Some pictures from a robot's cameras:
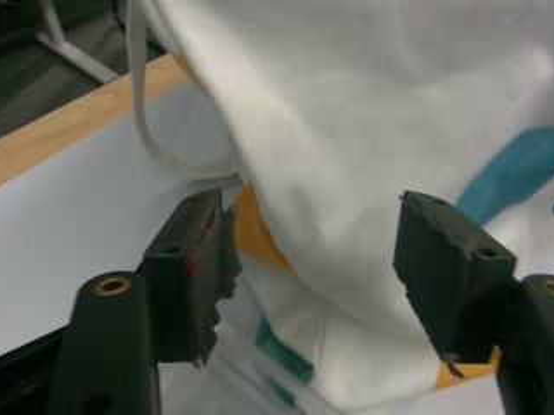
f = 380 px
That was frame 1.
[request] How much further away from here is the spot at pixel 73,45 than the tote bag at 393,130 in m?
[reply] roughly 1.414 metres
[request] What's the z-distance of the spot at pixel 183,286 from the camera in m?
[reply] roughly 0.071 metres
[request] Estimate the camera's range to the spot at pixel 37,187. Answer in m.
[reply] roughly 0.292 metres
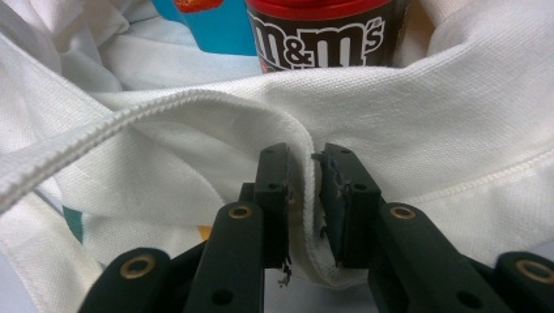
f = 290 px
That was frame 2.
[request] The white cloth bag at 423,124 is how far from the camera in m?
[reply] roughly 0.095 metres
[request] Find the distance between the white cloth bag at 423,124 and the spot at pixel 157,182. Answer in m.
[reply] roughly 0.097 metres
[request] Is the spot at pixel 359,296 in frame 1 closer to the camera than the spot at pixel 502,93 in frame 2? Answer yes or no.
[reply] no
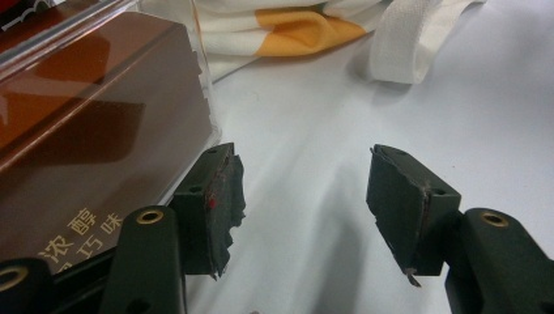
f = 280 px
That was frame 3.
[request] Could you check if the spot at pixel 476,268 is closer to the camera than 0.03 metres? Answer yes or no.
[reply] no
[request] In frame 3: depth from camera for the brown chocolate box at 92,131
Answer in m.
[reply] roughly 0.076 metres
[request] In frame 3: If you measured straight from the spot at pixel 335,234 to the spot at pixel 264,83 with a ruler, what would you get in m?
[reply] roughly 0.095 metres
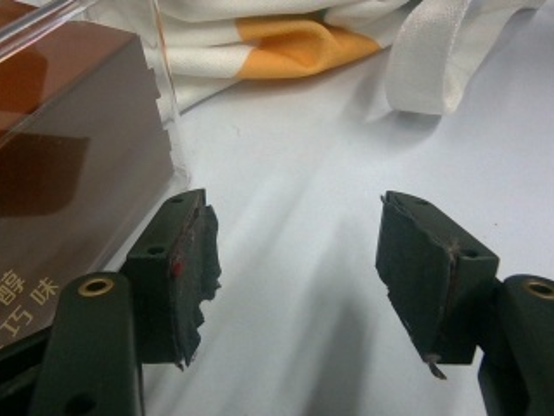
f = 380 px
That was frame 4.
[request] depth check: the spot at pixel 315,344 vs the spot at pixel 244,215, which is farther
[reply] the spot at pixel 244,215
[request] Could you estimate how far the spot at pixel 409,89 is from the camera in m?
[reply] roughly 0.152 metres
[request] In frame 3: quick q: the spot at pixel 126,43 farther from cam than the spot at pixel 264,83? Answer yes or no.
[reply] no
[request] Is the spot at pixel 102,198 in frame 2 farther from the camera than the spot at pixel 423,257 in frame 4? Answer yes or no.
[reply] yes
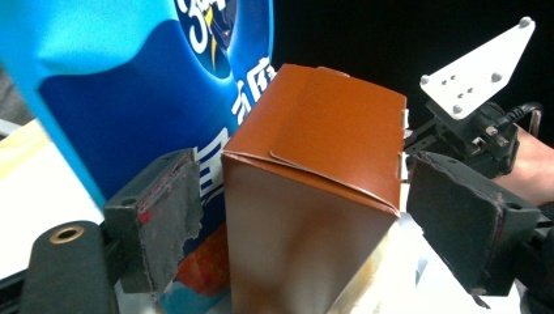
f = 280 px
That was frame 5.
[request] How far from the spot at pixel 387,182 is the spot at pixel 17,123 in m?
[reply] roughly 1.647 metres
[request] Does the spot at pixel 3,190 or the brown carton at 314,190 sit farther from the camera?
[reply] the spot at pixel 3,190
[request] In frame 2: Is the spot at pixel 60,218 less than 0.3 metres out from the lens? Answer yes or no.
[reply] yes
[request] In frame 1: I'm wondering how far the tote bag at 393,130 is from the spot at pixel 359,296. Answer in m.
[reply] roughly 0.076 metres
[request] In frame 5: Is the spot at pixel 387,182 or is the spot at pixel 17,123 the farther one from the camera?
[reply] the spot at pixel 17,123
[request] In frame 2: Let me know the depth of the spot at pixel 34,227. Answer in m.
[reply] roughly 0.129 metres
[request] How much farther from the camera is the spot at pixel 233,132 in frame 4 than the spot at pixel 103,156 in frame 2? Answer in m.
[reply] 0.068 metres
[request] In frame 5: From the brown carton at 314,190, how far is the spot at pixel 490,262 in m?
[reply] roughly 0.047 metres
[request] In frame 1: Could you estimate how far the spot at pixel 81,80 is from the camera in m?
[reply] roughly 1.426 metres
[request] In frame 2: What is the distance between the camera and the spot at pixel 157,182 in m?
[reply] roughly 0.106 metres
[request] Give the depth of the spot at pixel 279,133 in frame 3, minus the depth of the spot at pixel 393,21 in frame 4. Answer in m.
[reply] -0.025 metres
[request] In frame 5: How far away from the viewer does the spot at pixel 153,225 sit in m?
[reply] roughly 0.067 metres
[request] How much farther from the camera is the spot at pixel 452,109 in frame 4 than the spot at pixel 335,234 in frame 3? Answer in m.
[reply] 0.045 metres
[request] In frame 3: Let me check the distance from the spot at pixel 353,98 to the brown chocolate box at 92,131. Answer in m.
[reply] roughly 0.128 metres
